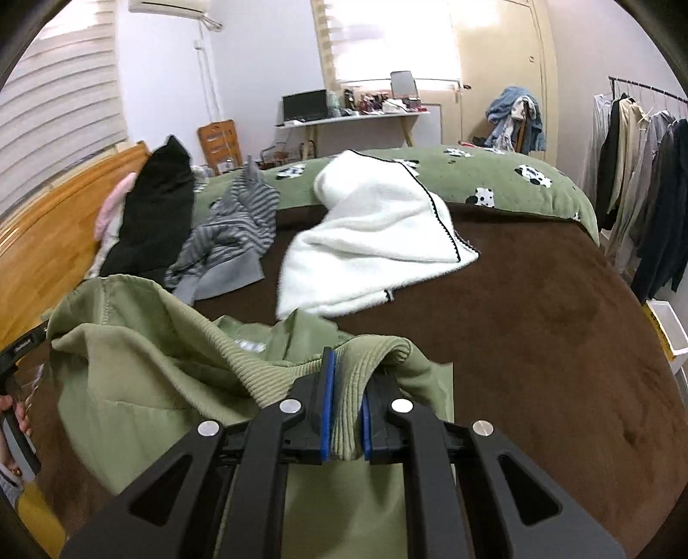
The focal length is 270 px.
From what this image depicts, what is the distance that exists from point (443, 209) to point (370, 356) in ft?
1.986

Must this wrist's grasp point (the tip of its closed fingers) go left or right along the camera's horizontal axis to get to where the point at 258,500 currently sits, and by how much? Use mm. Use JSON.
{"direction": "left", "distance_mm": 19}

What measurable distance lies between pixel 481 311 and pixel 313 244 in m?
0.354

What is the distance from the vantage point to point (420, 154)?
753mm

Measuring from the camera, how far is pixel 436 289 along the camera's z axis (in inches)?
18.89

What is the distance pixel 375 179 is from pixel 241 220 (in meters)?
0.342

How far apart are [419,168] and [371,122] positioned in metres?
1.374

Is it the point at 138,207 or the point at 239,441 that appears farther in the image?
the point at 138,207

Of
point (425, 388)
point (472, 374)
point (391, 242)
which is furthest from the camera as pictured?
point (391, 242)

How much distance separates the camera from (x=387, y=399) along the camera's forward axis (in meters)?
0.083

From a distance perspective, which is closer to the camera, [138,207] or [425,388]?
[425,388]

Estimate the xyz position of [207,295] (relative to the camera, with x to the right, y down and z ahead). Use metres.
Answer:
(-0.313, 0.021, 0.555)

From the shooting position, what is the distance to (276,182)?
2.498 ft

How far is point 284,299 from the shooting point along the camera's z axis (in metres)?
0.488

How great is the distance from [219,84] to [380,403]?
2.681 m

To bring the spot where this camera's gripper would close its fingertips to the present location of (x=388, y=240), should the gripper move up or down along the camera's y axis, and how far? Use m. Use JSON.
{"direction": "up", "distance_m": 0.135}

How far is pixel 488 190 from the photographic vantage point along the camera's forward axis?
2.026 feet

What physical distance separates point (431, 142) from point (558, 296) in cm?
186.6

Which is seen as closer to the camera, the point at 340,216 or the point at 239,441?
the point at 239,441

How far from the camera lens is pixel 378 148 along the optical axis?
184.4 cm

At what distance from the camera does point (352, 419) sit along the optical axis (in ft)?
0.260

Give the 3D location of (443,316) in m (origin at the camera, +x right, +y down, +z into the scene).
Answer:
(0.169, 0.051, 0.424)

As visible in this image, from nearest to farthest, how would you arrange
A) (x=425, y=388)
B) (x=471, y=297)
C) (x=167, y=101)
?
(x=425, y=388)
(x=471, y=297)
(x=167, y=101)

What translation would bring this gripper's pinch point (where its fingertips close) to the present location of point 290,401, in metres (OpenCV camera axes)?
(-0.018, 0.000, -0.051)

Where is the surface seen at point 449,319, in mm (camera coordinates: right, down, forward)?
(178, 55, 418)

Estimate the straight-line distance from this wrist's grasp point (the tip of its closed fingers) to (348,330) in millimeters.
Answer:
307

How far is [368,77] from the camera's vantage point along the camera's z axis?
1.554 meters
